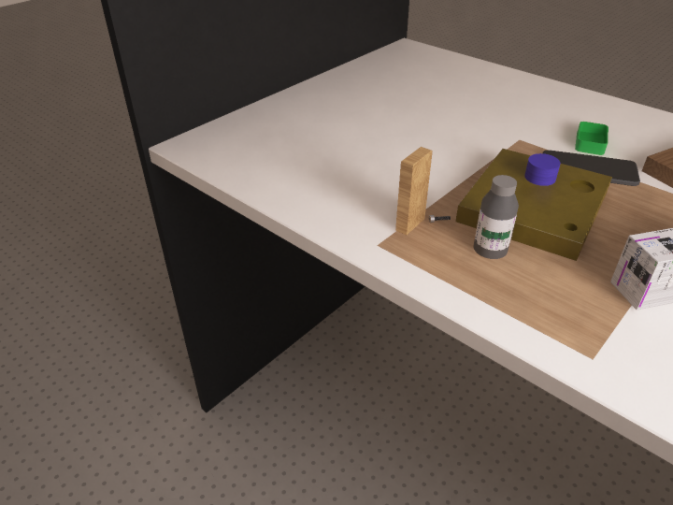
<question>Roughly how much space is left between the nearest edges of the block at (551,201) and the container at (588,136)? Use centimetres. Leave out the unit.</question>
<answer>11.2</answer>
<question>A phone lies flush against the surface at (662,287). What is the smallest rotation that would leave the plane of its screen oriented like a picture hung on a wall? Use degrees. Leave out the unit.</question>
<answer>0</answer>
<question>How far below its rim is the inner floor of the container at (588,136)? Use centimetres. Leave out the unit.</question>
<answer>1.9</answer>
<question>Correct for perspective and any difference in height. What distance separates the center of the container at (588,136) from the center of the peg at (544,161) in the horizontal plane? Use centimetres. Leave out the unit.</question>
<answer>21.6</answer>
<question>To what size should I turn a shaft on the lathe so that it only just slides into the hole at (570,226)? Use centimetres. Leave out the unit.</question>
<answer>1.8</answer>
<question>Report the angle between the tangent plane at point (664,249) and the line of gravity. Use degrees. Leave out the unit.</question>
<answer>90</answer>
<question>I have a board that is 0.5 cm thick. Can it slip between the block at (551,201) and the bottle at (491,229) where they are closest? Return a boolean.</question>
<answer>true</answer>
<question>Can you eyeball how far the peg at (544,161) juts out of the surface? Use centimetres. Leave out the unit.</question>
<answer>2.9</answer>
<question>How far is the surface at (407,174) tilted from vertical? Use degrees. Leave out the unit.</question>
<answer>1</answer>
